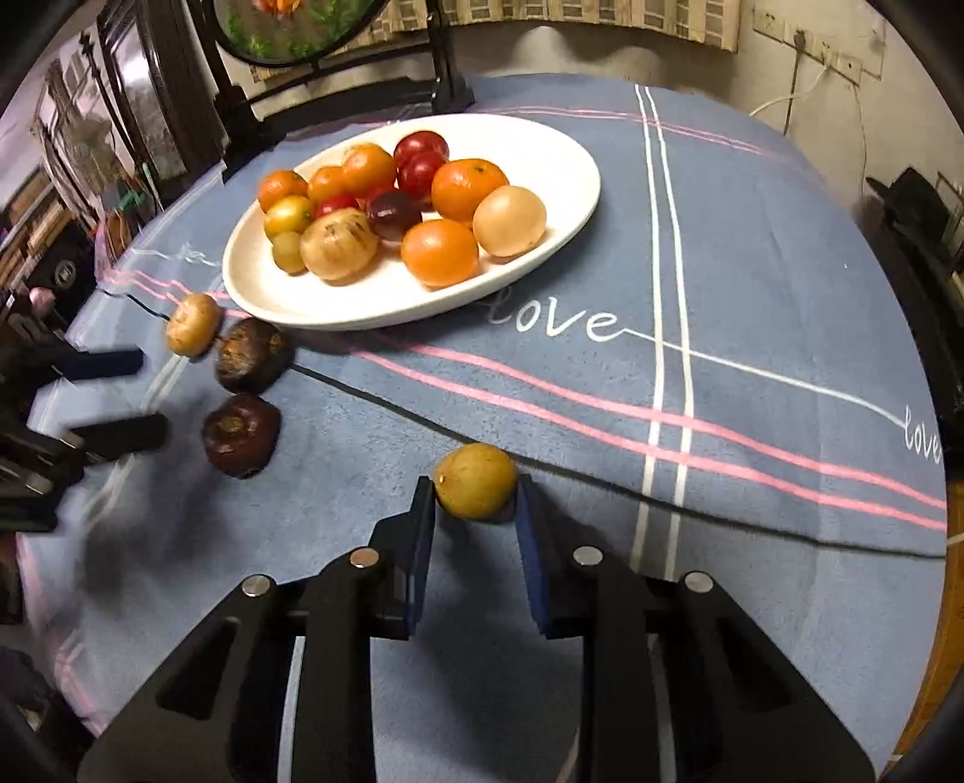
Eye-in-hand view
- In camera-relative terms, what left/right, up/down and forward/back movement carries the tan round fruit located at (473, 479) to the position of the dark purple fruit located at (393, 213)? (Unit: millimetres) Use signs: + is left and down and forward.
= (43, -120, 64)
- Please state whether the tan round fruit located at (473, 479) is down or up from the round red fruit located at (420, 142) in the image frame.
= down
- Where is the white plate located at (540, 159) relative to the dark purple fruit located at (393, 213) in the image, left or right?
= right
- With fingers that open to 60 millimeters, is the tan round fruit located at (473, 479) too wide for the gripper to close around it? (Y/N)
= N.
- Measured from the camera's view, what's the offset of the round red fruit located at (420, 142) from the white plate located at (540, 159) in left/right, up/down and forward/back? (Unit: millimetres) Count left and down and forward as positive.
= (88, -15, -2)
